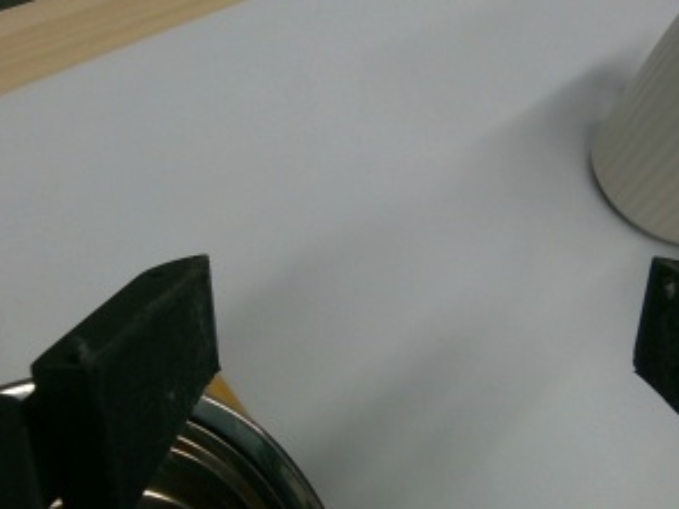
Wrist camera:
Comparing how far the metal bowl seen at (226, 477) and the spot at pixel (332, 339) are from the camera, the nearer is the metal bowl seen at (226, 477).
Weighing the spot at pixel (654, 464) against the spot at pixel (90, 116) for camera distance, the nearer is the spot at pixel (654, 464).
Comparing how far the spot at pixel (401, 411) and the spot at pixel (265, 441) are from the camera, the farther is the spot at pixel (401, 411).
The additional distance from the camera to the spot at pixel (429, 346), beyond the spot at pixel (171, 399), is 4.6 inches.
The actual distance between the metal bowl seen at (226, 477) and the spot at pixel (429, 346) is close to 3.6 inches.
